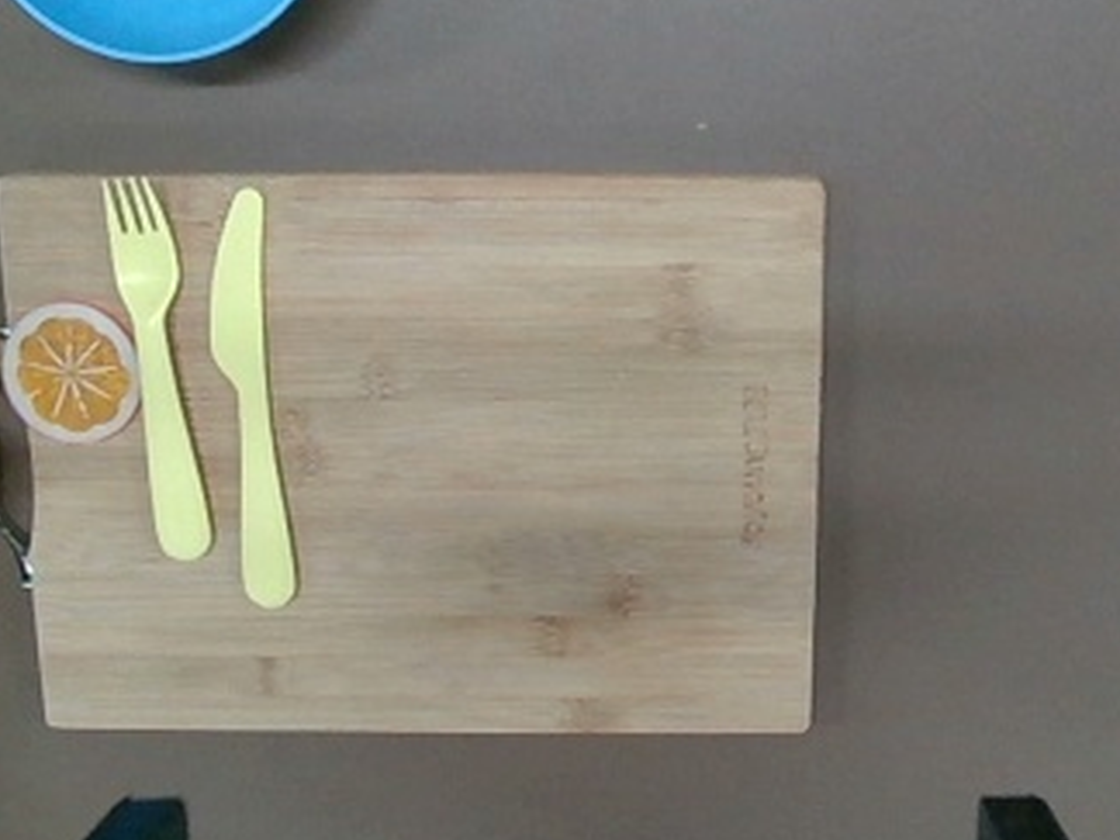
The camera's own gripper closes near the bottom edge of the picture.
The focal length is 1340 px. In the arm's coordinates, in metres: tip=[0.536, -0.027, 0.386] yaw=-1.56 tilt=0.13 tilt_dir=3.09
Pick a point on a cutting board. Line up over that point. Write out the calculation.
Cutting board: pixel (492, 461)
Where the gripper would land: (653, 268)
Offset right in the image ≈ -0.068 m
Offset up in the image ≈ -0.078 m
Image right, in the arm's axes = (cos(yaw), sin(yaw)) = (cos(-1.56), sin(-1.56)) = (0.011, -1.000)
Image up, in the arm's axes = (-sin(yaw), cos(yaw)) = (1.000, 0.011)
Move = offset right * image right + offset up * image up = -0.068 * (0.011, -1.000) + (-0.078) * (1.000, 0.011) = (-0.079, 0.067) m
New position = tip + move = (0.536, -0.027) + (-0.079, 0.067) = (0.457, 0.040) m
Distance to move = sqrt((-0.079)^2 + 0.067^2) = 0.104 m
Already lined up (within 0.02 m)? 0.104 >= 0.02, so no
